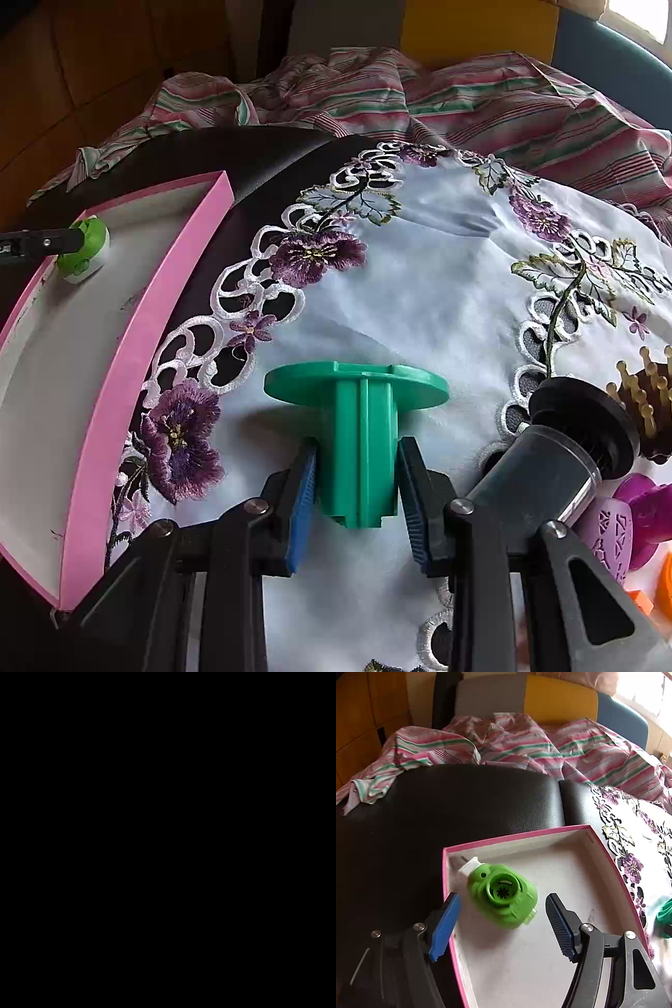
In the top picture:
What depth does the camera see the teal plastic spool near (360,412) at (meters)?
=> I'd estimate 0.104 m.
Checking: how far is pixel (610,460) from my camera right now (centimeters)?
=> Roughly 7.8 cm from the viewpoint.
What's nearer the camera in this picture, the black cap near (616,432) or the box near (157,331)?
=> It's the black cap.
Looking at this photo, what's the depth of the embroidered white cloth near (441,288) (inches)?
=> Approximately 7.1 in.
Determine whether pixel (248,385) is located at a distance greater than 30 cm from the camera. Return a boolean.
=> False
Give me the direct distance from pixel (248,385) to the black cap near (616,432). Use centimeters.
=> Estimated: 16.1 cm.
